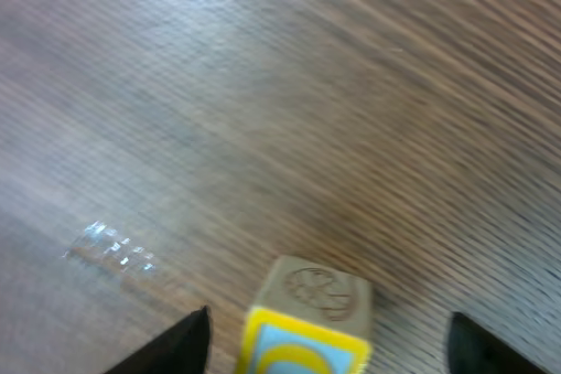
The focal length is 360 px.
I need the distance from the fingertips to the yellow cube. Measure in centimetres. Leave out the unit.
1.5
